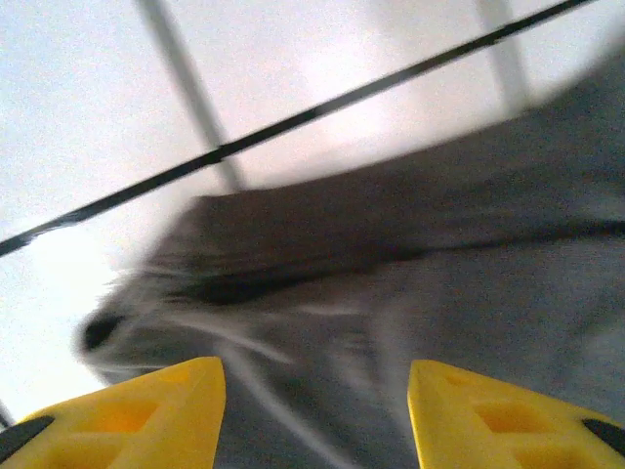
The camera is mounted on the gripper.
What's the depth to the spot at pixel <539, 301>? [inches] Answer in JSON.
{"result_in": 5.8}

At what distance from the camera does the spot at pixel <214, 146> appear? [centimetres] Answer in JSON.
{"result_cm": 11.8}

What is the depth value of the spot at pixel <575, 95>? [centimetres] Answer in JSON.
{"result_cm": 13.5}

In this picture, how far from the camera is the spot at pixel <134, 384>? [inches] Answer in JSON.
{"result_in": 3.0}

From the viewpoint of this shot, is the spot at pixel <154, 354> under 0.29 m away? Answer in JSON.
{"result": true}

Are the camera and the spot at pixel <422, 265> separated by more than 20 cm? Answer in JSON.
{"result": false}

